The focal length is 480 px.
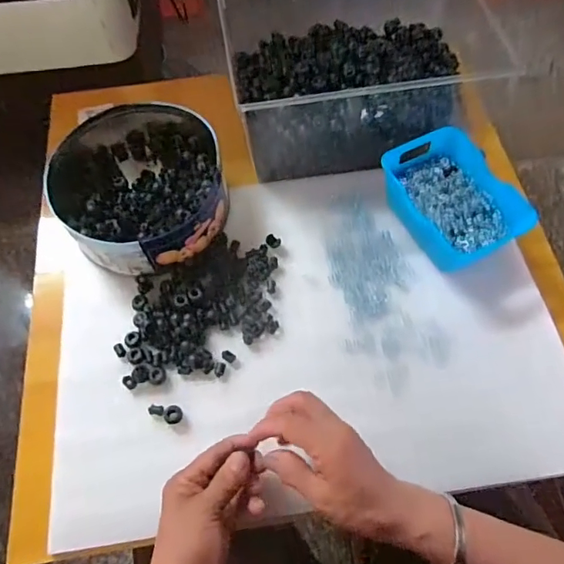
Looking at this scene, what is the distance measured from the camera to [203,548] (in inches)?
14.63

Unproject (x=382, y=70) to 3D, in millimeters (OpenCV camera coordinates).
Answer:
(118, -249, 564)

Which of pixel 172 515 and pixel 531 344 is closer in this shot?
pixel 172 515

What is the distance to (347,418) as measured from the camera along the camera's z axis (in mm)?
474

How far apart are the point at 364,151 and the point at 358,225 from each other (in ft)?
0.280

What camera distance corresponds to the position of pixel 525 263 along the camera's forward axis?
1.725ft

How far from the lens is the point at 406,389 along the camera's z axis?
1.580 ft

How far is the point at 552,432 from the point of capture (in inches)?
17.92

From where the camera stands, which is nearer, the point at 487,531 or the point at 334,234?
the point at 487,531

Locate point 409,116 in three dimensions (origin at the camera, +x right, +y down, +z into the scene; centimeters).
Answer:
(14.7, -19.1, 55.3)

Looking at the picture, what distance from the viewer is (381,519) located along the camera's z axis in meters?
0.360

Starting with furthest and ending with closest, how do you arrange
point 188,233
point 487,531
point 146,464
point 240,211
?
point 240,211 → point 188,233 → point 146,464 → point 487,531

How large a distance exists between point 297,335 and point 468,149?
289 mm

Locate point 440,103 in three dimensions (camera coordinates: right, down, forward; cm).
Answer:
(18.6, -21.0, 56.4)

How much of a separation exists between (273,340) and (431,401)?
17.0cm

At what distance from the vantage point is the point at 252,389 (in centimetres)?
48.6

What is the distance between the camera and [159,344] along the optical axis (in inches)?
19.40

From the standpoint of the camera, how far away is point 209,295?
512 mm

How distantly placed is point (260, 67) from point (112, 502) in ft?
1.671

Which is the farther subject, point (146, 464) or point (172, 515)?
point (146, 464)

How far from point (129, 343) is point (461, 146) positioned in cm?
42.8

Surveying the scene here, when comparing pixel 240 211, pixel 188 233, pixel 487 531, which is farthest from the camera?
pixel 240 211

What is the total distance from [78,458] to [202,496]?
0.145 m
